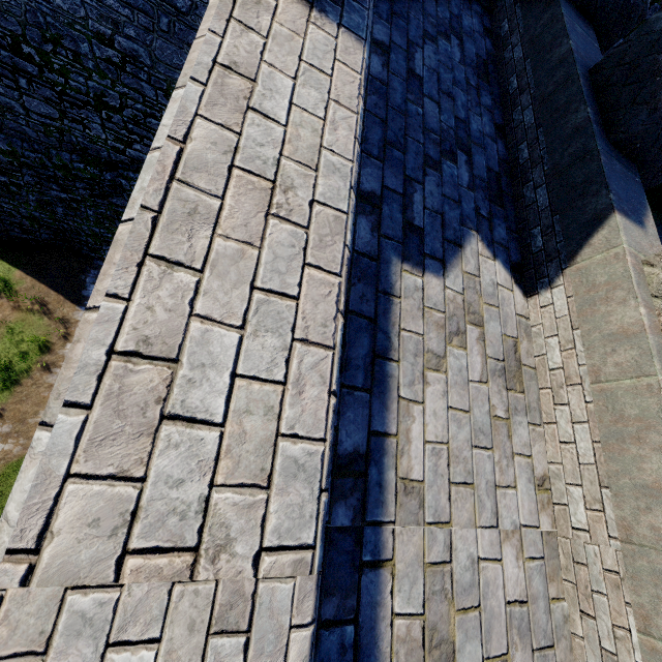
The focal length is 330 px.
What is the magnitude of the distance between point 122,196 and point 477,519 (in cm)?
1474

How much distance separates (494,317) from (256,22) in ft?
10.9

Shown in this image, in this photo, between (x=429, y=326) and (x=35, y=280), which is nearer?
(x=429, y=326)

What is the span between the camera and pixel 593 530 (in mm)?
2965

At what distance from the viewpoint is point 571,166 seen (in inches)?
158

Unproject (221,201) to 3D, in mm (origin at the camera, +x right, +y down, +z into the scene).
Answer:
(-477, -567, 1445)

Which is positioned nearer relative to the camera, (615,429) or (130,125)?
(615,429)

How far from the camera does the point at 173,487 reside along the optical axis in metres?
1.07

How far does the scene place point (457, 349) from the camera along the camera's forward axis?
10.8 ft

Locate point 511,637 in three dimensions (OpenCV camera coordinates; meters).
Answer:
(1.45, 2.46, 2.65)

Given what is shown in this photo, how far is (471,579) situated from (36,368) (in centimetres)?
1668

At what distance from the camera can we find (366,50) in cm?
230

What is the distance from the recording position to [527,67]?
5.11 m

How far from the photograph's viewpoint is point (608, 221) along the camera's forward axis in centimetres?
348

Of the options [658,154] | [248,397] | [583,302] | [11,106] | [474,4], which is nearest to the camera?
[248,397]

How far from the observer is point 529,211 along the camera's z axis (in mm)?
4422

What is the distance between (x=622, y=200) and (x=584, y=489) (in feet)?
10.1

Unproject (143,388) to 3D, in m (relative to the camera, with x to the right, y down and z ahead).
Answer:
(-0.63, 0.19, 1.11)

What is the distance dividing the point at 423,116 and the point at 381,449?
4.15 m

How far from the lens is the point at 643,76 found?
3.80 meters

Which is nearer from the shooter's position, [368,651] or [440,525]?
[368,651]

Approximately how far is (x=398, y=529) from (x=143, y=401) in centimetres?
218

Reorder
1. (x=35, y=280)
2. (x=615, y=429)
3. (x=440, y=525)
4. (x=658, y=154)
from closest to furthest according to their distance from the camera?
(x=440, y=525)
(x=615, y=429)
(x=658, y=154)
(x=35, y=280)
